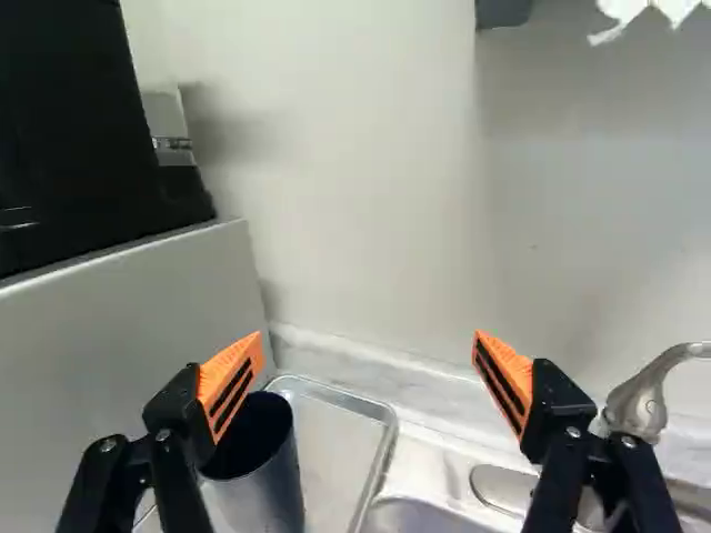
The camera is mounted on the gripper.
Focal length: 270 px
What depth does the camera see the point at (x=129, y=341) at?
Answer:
25.9 cm
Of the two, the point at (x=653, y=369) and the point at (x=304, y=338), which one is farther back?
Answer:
the point at (x=304, y=338)
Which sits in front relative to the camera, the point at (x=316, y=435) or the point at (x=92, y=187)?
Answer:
the point at (x=92, y=187)
